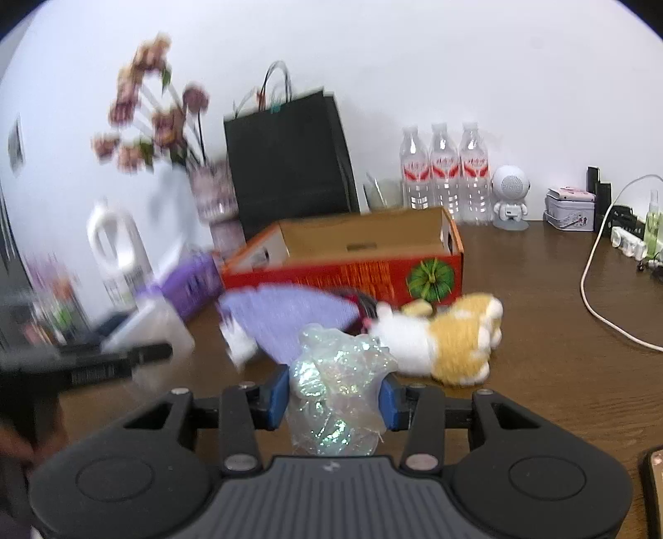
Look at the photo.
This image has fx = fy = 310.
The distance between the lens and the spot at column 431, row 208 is 51.0 centimeters.
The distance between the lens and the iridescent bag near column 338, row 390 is 12.0 centimeters.
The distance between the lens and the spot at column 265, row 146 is 57.5 centimeters.
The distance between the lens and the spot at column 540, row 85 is 42.1 centimeters.
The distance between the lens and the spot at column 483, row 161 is 51.7 centimeters.
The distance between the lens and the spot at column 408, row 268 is 34.5 centimeters.
